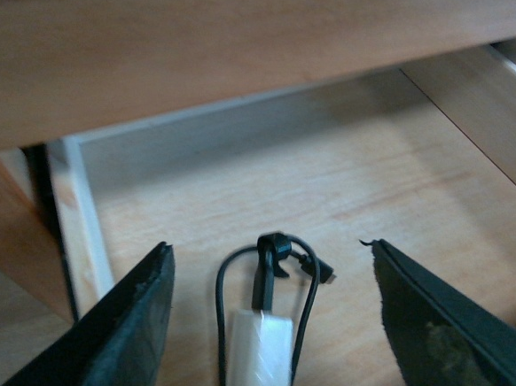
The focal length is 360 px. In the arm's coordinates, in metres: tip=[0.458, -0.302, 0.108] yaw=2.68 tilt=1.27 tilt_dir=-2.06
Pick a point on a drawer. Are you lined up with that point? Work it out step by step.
Drawer: pixel (334, 164)
Going straight down, the gripper lands at: (224, 384)
Gap right in the image ≈ 0.097 m
Gap up in the image ≈ 0.181 m
Image right, in the arm's axes = (cos(yaw), sin(yaw)) = (cos(2.68), sin(2.68)) = (-0.895, 0.445)
Image up, in the arm's axes = (-sin(yaw), cos(yaw)) = (-0.445, -0.895)
Move = gap right × image right + gap up × image up = 0.097 × (-0.895, 0.445) + 0.181 × (-0.445, -0.895) = (-0.167, -0.119) m
Goal = tip + move = (0.458, -0.302) + (-0.167, -0.119) = (0.291, -0.421) m
Distance to move = √((-0.167)² + (-0.119)²) = 0.205 m
Lined up (within 0.02 m)? 0.205 ≥ 0.02, so no
